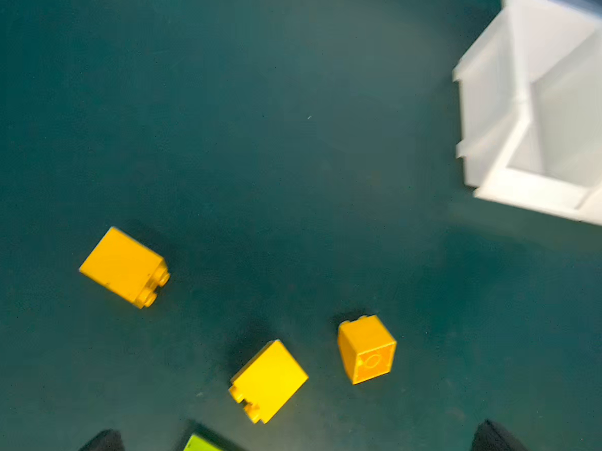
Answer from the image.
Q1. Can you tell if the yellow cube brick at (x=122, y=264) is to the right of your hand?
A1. no

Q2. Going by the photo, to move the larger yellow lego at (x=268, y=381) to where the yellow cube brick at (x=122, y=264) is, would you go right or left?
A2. left

